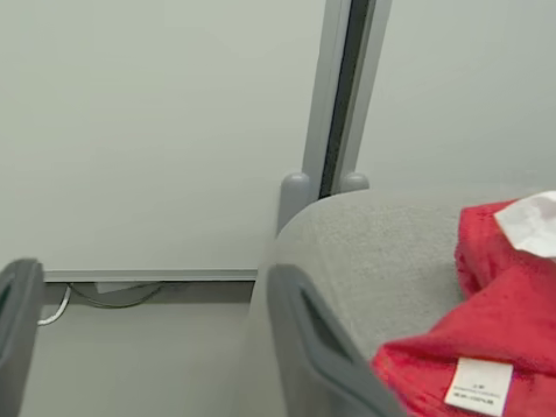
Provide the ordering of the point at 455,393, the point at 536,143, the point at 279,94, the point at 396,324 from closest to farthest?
the point at 455,393
the point at 396,324
the point at 279,94
the point at 536,143

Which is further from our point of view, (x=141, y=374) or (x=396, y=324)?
(x=141, y=374)

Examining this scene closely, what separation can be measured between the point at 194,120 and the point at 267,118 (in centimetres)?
9.5

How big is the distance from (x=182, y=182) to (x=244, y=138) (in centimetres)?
10.2

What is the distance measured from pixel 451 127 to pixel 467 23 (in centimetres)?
13.2

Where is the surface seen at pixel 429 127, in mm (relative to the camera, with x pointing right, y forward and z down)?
(192, 806, -105)

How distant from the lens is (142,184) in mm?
768

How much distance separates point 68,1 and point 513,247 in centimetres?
54.2

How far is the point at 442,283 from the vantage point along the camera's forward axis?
1.273ft

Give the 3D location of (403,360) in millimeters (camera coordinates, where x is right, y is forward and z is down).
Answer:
(66, 319, 82)

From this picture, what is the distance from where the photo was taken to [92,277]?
32.32 inches

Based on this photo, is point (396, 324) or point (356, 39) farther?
point (356, 39)

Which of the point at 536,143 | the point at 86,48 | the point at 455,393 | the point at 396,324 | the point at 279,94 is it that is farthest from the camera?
the point at 536,143

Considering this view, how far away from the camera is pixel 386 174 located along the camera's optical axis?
83.0cm

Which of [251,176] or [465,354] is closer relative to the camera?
[465,354]

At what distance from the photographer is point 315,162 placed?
0.804 metres

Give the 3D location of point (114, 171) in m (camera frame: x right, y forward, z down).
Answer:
(-0.220, 0.751, -0.051)

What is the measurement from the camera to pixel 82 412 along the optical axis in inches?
26.69

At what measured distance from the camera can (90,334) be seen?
80.5 centimetres

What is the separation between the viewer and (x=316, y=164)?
0.806 meters

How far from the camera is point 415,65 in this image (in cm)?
76.0

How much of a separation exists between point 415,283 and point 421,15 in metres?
0.443

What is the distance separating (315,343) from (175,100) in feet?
2.187
